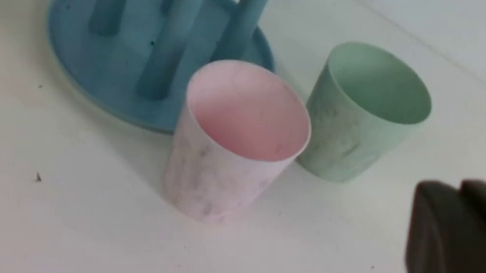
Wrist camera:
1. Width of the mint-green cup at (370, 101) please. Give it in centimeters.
6.8 cm
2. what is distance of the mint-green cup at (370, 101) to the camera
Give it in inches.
18.1 in
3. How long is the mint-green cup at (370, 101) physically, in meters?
0.104 m
